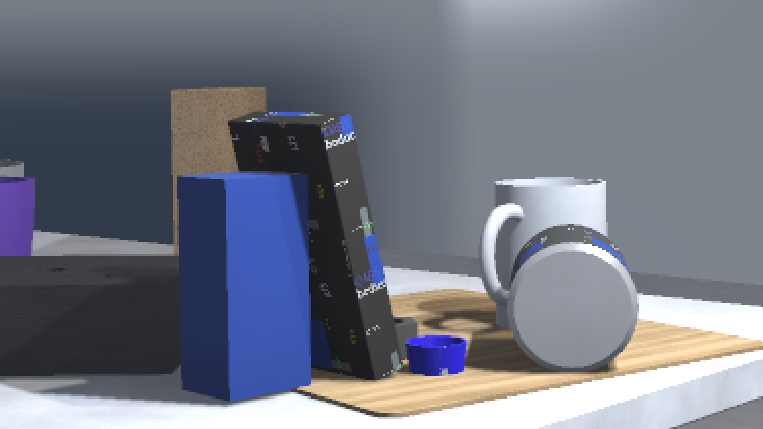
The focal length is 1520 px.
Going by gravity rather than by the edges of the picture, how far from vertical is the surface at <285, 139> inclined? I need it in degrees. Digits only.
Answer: 14
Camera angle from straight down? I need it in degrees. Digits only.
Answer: 85
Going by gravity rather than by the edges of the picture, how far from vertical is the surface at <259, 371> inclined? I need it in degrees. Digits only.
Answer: 0
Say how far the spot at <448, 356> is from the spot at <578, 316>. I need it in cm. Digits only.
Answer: 8
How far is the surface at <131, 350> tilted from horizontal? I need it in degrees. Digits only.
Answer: 90
